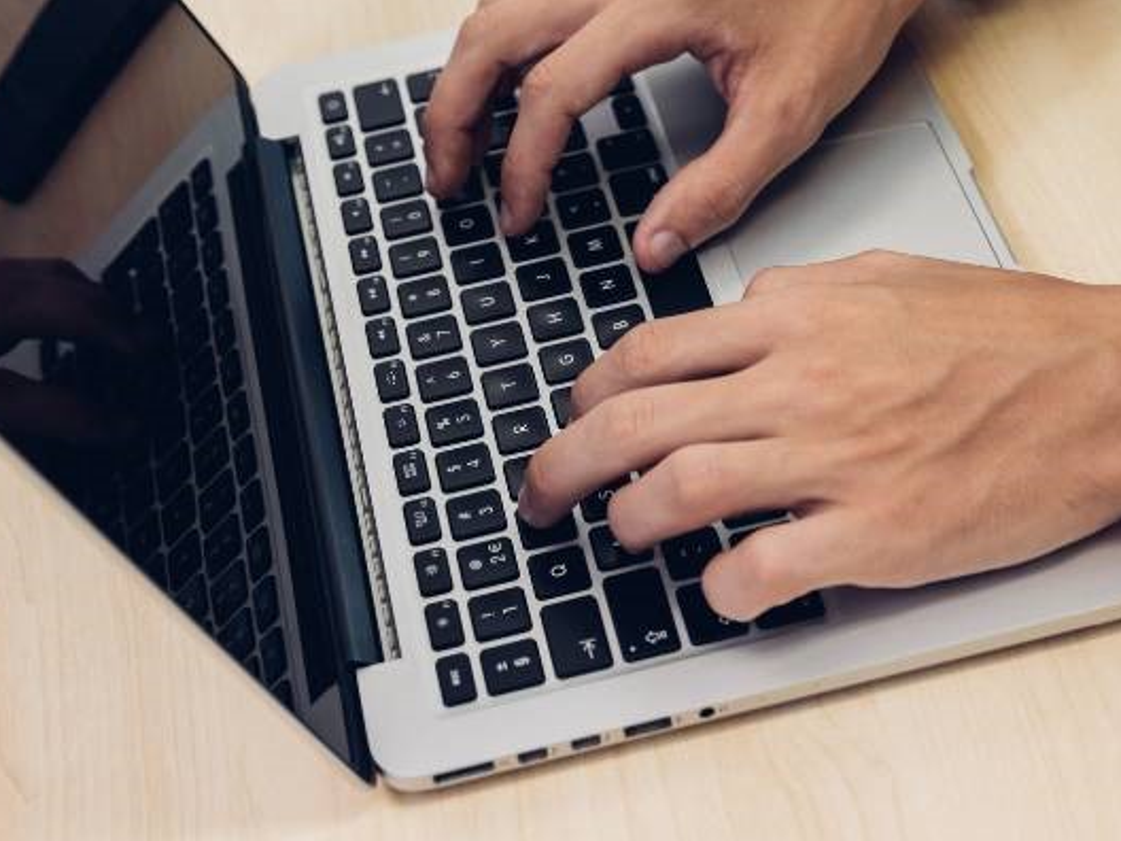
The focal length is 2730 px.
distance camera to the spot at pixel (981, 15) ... 91.9 cm.
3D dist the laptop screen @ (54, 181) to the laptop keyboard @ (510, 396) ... 15.0 cm.
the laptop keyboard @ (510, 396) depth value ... 80.7 cm.
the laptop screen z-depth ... 74.8 cm.
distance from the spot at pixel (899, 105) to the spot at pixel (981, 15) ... 5.7 cm.
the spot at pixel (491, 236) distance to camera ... 85.0 cm.
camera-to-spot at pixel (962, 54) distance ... 90.6 cm.
